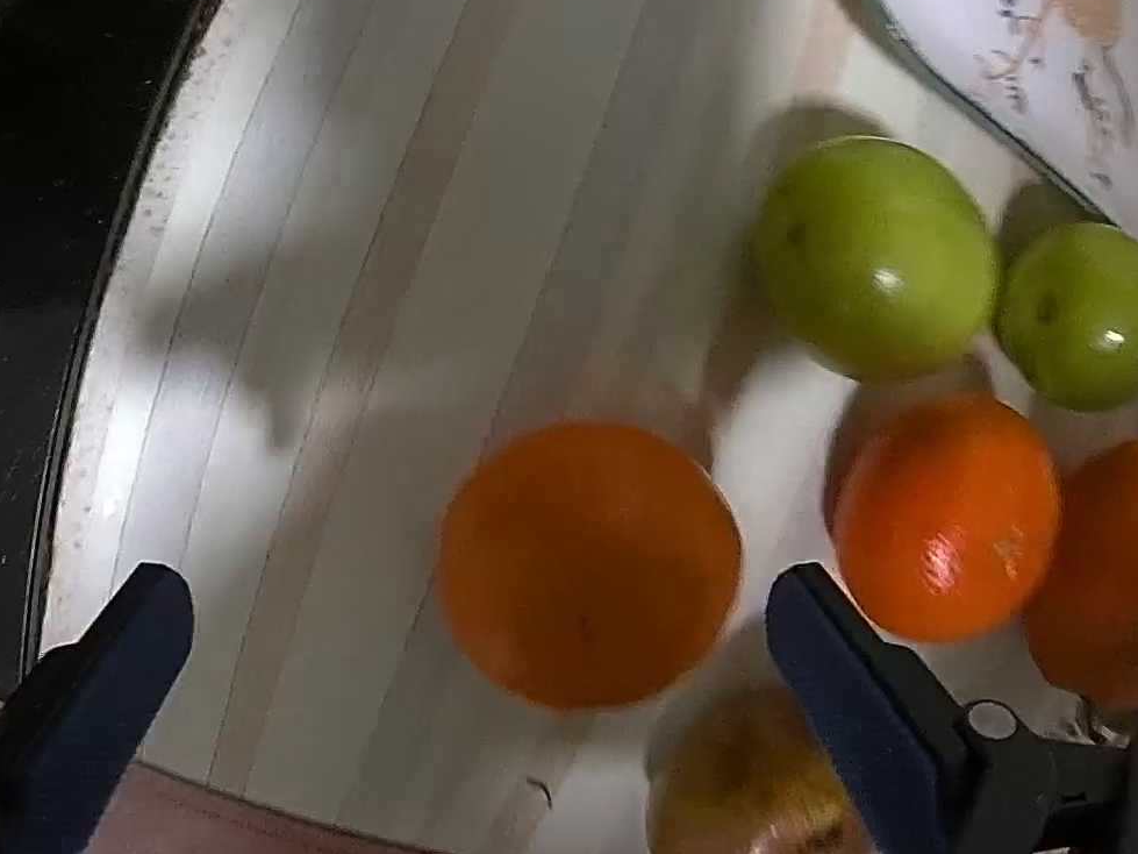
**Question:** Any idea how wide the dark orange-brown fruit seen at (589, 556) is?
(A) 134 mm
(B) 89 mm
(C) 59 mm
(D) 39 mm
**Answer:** C

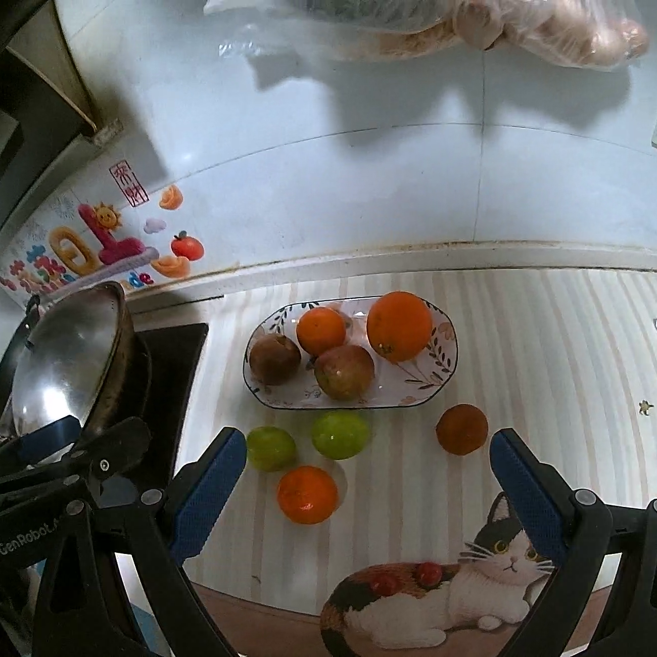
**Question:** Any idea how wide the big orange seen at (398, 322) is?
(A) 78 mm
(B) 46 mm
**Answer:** A

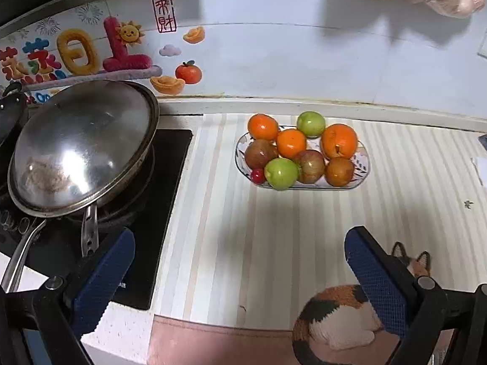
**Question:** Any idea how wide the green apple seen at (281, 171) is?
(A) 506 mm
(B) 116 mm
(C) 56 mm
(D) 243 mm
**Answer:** C

